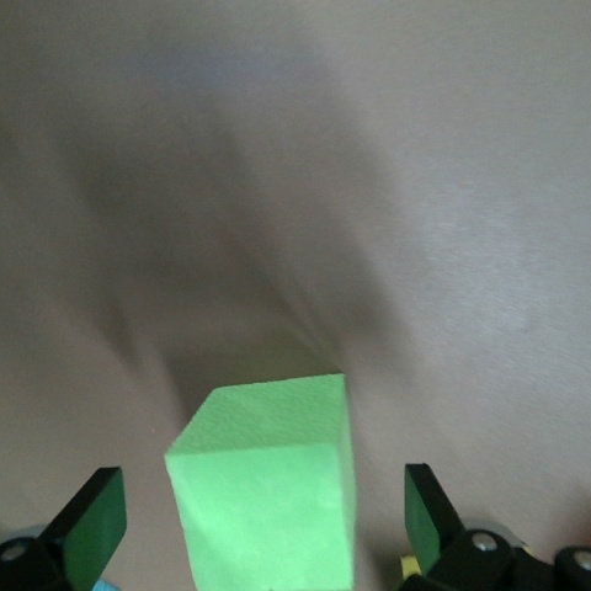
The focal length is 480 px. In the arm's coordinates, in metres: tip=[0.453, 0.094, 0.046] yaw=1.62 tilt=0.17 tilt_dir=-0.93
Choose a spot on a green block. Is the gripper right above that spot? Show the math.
Green block: pixel (260, 467)
Spot straight below the gripper: (265, 470)
Gap right in the image ≈ -0.001 m
Gap up in the image ≈ 0.006 m
Image right, in the arm's axes = (cos(yaw), sin(yaw)) = (cos(1.62), sin(1.62)) = (-0.049, 0.999)
Image up, in the arm's axes = (-sin(yaw), cos(yaw)) = (-0.999, -0.049)
Move = gap right × image right + gap up × image up = -0.001 × (-0.049, 0.999) + 0.006 × (-0.999, -0.049) = (-0.006, -0.001) m
New position = tip + move = (0.453, 0.094) + (-0.006, -0.001) = (0.447, 0.093) m
Distance to move = √((-0.006)² + (-0.001)²) = 0.006 m
Lined up (within 0.02 m)? 0.006 < 0.02, so yes
